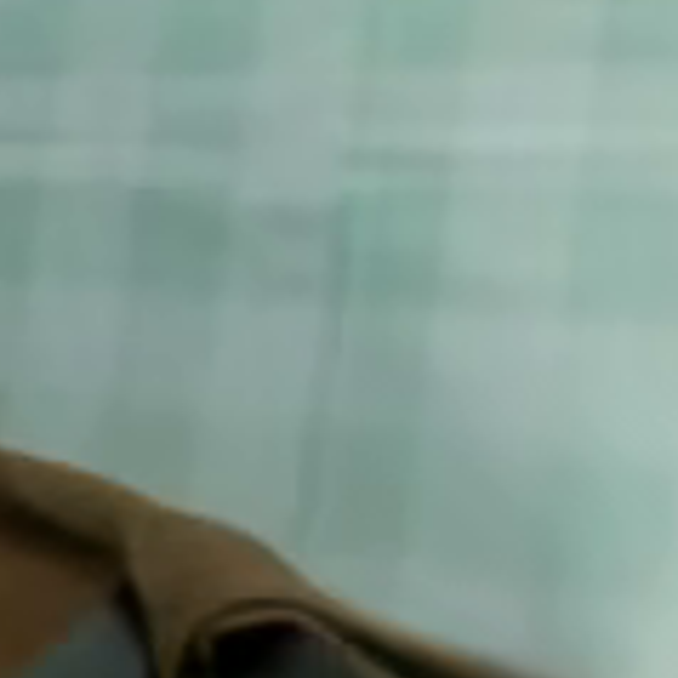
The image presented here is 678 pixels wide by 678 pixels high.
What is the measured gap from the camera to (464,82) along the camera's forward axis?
1.463 ft

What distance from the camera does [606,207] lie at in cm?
42.2

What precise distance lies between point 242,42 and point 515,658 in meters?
0.23

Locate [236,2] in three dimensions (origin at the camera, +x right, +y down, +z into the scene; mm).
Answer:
(-38, -124, 482)

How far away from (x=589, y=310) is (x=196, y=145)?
15.4 cm

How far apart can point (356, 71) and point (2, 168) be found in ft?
0.48

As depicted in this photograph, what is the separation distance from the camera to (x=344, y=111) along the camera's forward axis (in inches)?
18.04

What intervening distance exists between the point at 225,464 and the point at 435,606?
0.09 m

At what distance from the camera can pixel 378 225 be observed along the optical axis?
0.45 metres

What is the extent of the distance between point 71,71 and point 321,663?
385mm

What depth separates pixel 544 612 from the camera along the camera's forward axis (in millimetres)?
404

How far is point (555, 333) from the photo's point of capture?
1.379 feet

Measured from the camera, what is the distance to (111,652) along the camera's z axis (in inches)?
6.12

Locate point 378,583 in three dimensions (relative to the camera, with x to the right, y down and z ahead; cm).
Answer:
(1.3, 7.9, 42.3)

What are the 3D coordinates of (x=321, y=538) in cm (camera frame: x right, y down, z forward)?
(-0.6, 6.6, 43.3)

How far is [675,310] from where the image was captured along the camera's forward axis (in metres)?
0.41

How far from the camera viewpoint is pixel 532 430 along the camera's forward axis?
416 mm

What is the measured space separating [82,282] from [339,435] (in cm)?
11.8
